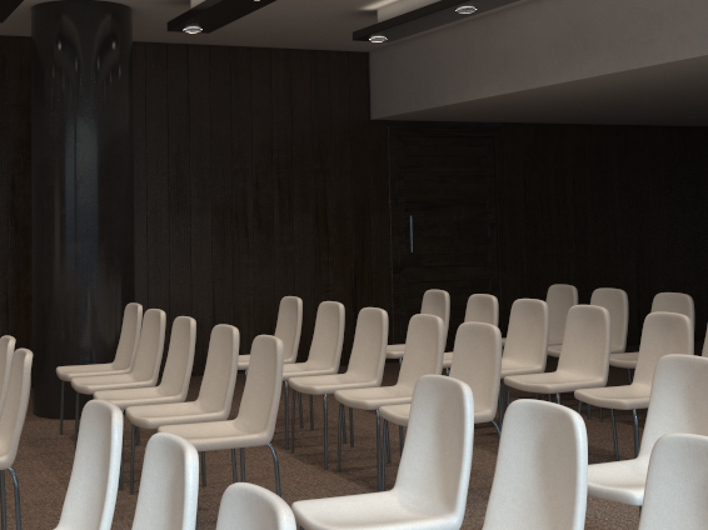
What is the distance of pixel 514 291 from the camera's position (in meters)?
12.0

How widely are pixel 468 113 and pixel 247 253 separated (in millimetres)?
2539

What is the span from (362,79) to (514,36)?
248 cm

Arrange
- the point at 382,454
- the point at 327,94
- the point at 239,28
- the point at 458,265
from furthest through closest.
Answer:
the point at 458,265, the point at 327,94, the point at 239,28, the point at 382,454

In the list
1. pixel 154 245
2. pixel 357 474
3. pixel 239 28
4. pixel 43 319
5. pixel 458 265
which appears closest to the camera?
pixel 357 474

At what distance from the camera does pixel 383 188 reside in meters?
11.2

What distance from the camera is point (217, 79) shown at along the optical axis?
34.0 ft

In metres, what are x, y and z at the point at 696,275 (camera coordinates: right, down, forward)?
(3.89, 0.09, 13.13)

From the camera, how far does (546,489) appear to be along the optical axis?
3.41m

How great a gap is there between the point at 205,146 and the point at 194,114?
0.33 metres

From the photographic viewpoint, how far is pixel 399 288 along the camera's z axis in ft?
37.2

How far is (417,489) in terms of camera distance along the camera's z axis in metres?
4.02

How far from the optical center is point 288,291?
10.8 meters

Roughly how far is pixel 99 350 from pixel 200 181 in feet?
8.64

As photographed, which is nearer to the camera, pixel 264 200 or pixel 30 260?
pixel 30 260

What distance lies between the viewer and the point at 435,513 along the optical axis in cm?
383

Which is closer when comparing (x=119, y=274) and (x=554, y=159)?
(x=119, y=274)

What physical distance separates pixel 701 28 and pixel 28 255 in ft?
19.2

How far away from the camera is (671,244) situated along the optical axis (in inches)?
510

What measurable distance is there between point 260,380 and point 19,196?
4970mm

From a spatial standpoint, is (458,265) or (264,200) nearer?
(264,200)

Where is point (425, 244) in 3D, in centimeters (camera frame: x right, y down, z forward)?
(73, -22, 1151)

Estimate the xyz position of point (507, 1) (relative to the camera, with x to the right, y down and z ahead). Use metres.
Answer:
(1.05, -1.80, 7.51)
